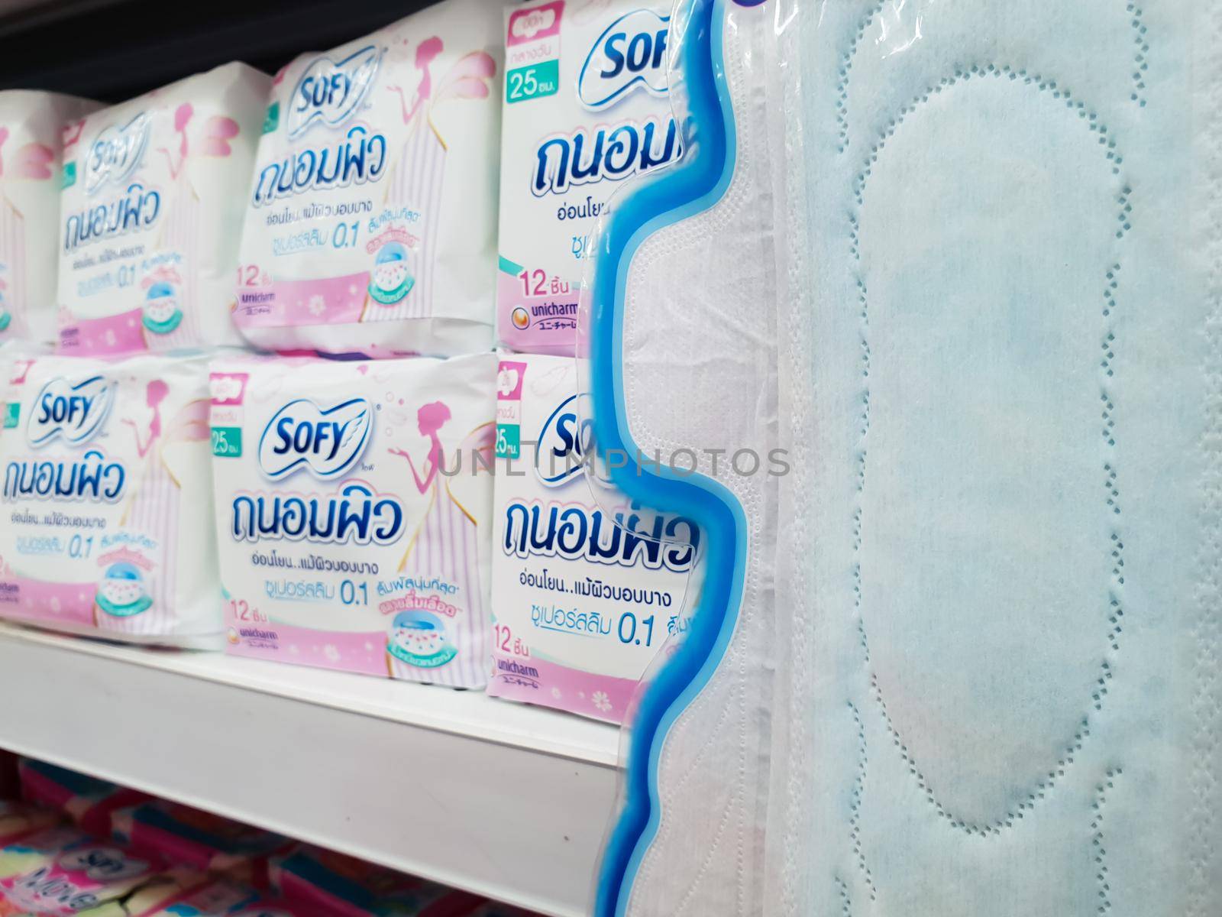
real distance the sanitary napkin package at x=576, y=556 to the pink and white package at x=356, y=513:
8.3 cm.
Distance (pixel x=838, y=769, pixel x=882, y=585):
4.2 cm.
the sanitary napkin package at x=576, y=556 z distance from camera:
35.2 cm.
